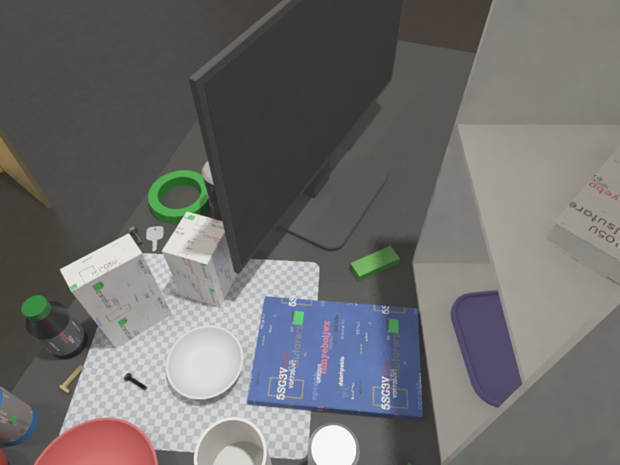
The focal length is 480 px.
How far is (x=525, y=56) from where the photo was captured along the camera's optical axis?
1.562 feet

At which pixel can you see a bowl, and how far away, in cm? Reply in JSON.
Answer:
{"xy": [204, 362], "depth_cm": 67.8}

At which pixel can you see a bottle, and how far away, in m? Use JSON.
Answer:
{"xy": [54, 327], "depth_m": 0.625}

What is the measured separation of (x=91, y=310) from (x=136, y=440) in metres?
0.17

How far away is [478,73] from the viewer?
0.49 meters

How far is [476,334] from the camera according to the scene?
69.8 centimetres

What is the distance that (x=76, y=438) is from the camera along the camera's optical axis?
0.60 meters

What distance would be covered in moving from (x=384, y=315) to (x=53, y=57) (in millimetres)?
2246

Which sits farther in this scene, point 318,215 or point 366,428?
point 318,215

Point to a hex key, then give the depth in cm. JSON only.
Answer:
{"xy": [70, 380], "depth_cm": 66.1}

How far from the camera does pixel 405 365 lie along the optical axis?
2.166 feet

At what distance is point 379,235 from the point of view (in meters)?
0.82

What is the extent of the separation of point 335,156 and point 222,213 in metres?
0.40

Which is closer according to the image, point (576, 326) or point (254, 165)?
point (576, 326)

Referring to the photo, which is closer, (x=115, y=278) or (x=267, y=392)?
(x=115, y=278)

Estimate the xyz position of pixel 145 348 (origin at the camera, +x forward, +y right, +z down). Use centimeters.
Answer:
(69.4, -23.8, 16.7)

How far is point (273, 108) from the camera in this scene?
0.56 meters

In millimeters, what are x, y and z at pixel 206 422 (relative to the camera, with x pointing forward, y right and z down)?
(632, -136, 250)

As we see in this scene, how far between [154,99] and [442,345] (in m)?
1.79

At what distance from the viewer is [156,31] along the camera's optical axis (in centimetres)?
239.9
